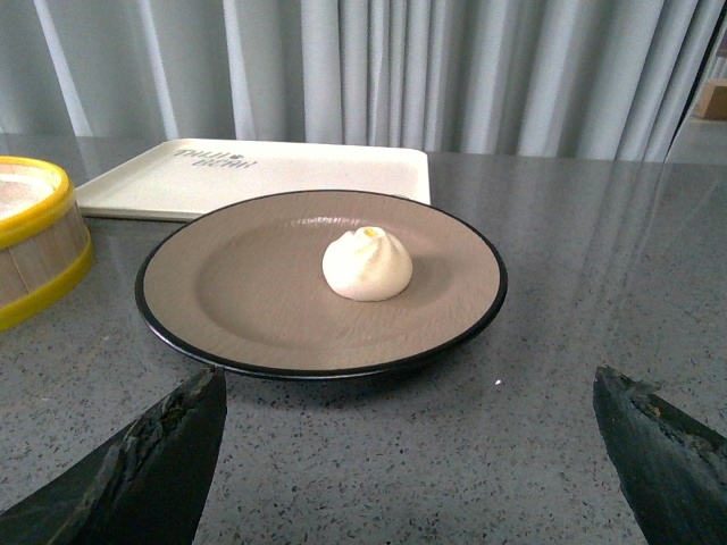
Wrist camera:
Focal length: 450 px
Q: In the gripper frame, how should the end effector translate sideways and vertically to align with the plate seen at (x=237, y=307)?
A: The sideways and vertical offset from the gripper's axis to the plate seen at (x=237, y=307) is 86 millimetres to the left and 86 millimetres down.
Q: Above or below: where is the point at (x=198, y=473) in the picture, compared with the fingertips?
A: In the picture, the point at (x=198, y=473) is below the fingertips.
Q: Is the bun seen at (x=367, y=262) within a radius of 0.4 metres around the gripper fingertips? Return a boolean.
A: True
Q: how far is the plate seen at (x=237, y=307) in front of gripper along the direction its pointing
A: The gripper's remaining advance to be level with the plate seen at (x=237, y=307) is 157 millimetres.
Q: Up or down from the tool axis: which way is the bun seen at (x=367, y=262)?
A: To aim directly at the bun seen at (x=367, y=262), the end effector must shift, in its own frame, down.
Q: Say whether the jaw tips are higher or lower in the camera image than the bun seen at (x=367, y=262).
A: In the camera image, the jaw tips appear lower than the bun seen at (x=367, y=262).
